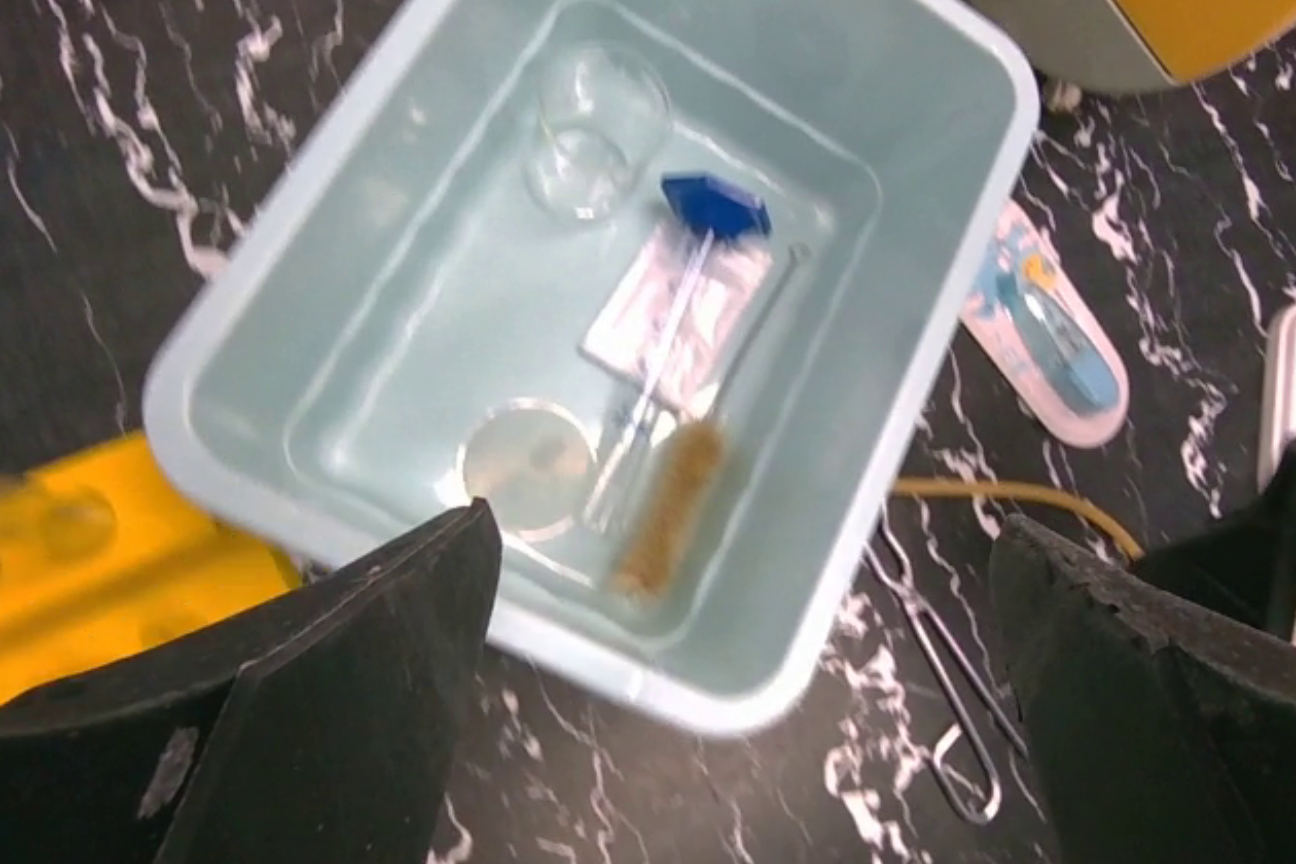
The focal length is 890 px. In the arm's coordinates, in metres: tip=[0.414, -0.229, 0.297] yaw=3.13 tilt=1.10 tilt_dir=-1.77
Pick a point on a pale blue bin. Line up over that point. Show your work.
Pale blue bin: pixel (393, 309)
Going straight down, the gripper lands at: (537, 561)
Gap right in the image: about -0.068 m
Gap up in the image: about 0.108 m
Image right, in the arm's axes = (cos(yaw), sin(yaw)) = (cos(3.13), sin(3.13)) = (-1.000, 0.012)
Image up, in the arm's axes = (-sin(yaw), cos(yaw)) = (-0.012, -1.000)
Move = gap right * image right + gap up * image up = -0.068 * (-1.000, 0.012) + 0.108 * (-0.012, -1.000) = (0.067, -0.109) m
Target = tip + move = (0.414, -0.229) + (0.067, -0.109) = (0.481, -0.338) m
Length of the move = sqrt(0.067^2 + (-0.109)^2) = 0.128 m
Lined up to begin with (within 0.02 m)? 0.128 >= 0.02, so no
